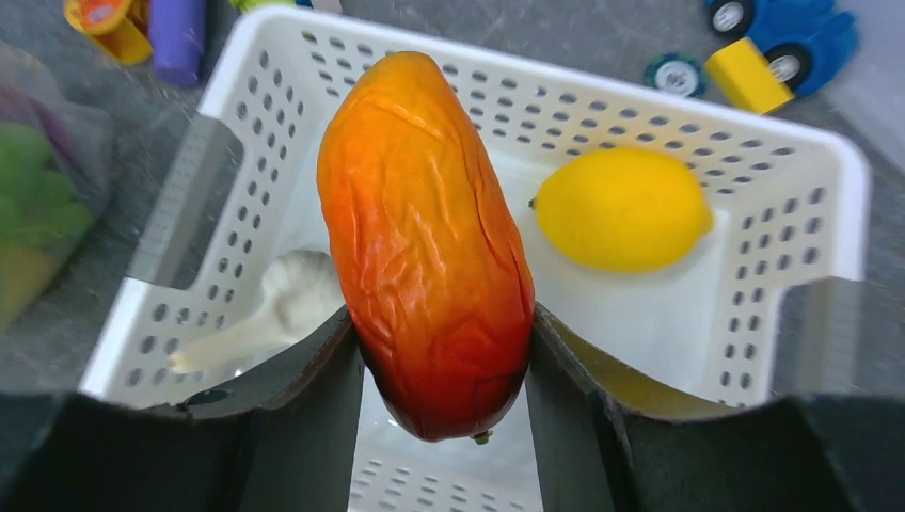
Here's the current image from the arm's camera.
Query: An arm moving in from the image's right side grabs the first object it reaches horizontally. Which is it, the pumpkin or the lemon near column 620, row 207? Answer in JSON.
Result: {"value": "the lemon"}
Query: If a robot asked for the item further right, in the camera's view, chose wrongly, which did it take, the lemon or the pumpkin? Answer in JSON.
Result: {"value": "the pumpkin"}
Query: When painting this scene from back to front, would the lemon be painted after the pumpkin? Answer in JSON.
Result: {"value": "no"}
